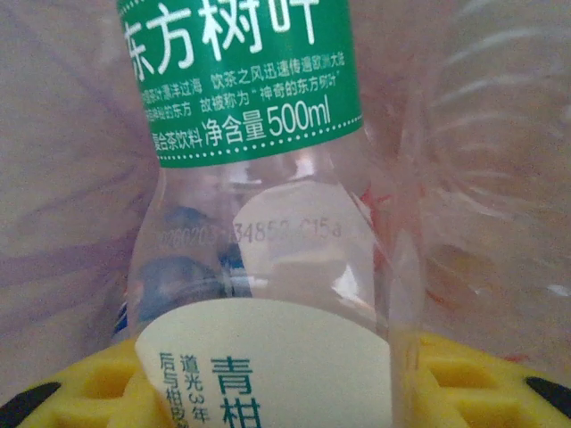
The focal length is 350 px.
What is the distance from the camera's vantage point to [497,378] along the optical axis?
6.1cm

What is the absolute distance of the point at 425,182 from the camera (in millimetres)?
270

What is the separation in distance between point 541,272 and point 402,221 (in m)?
0.11

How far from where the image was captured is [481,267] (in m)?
0.26

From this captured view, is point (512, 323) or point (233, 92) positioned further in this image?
point (512, 323)

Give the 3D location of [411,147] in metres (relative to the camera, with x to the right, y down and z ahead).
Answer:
(0.097, -0.051, 0.270)

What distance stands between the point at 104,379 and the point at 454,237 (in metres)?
0.26

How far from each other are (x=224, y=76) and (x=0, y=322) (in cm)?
32.6

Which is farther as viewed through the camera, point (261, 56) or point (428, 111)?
point (428, 111)

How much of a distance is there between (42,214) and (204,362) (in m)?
0.29

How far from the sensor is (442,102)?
26.7 cm

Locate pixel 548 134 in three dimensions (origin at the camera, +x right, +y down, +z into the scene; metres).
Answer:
(0.196, -0.059, 0.260)

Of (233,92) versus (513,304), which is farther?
(513,304)

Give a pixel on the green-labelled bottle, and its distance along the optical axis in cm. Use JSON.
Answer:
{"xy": [258, 178], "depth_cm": 7.1}

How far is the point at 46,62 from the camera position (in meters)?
0.29

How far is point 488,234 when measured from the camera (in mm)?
264

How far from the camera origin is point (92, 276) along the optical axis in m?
0.29

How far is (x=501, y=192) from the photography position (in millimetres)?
263
